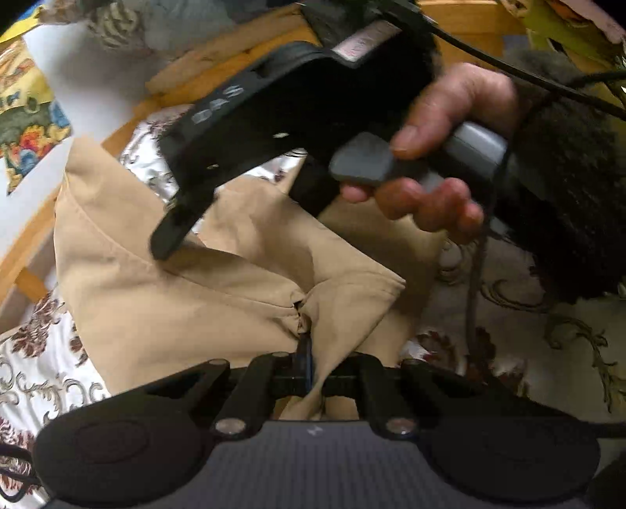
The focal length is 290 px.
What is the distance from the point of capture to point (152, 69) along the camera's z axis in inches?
23.42

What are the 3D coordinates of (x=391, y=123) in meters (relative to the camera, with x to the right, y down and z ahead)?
(0.038, -0.075, 0.131)

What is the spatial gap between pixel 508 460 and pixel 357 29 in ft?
0.56

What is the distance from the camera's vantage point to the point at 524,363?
0.16m

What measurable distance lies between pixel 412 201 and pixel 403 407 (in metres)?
0.09

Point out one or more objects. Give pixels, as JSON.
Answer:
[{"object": "dark fuzzy sleeve", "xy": [567, 204]}, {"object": "big beige cloth garment", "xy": [164, 298]}]

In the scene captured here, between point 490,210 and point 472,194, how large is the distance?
12 mm

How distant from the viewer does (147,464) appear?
0.135 ft

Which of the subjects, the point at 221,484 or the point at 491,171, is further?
the point at 491,171

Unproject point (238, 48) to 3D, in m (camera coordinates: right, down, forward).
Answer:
(-0.154, -0.437, 0.433)

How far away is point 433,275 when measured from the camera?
0.21 metres

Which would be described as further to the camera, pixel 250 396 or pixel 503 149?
pixel 503 149

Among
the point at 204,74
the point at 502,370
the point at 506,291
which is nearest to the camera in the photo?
the point at 502,370

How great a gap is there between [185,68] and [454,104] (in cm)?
67.4

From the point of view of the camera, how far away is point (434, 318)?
0.20 meters

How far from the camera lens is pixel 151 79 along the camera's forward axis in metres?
0.56

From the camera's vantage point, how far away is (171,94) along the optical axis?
563mm

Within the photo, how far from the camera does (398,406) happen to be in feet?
0.23
